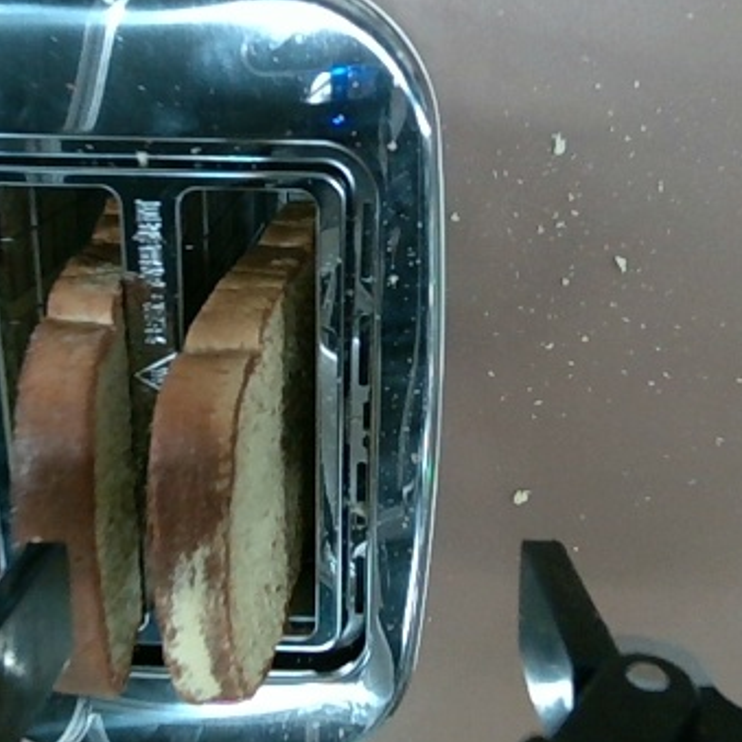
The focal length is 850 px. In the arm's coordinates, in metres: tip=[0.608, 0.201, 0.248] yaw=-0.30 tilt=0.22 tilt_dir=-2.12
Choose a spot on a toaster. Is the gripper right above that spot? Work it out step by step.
Toaster: at (178, 99)
Spot straight below the gripper: (324, 397)
Error right in the picture ≈ -0.035 m
Error up in the picture ≈ 0.081 m
Picture right, in the arm's axes = (cos(yaw), sin(yaw)) = (cos(-0.30), sin(-0.30)) = (0.955, -0.296)
Picture up, in the arm's axes = (-sin(yaw), cos(yaw)) = (0.296, 0.955)
Move = error right · picture right + error up · picture up = -0.035 · (0.955, -0.296) + 0.081 · (0.296, 0.955) = (-0.009, 0.088) m
Target = tip + move = (0.608, 0.201) + (-0.009, 0.088) = (0.599, 0.289) m
Distance to move = √((-0.009)² + 0.088²) = 0.088 m
Lined up (within 0.02 m)? 0.088 ≥ 0.02, so no
